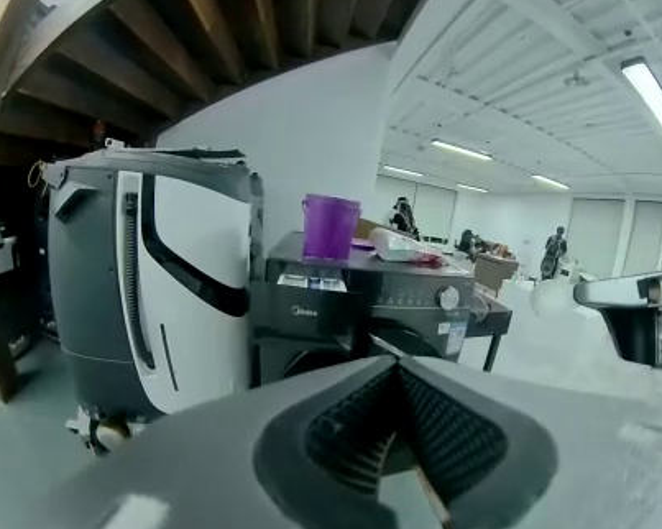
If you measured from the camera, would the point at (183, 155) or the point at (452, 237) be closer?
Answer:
point at (183, 155)
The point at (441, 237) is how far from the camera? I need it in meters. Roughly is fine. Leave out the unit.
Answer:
5.6
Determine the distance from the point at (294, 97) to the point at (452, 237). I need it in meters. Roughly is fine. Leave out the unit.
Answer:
5.1
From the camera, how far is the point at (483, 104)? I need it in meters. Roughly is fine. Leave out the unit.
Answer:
2.2
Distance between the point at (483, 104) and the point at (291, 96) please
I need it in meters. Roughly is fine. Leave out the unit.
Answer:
2.3
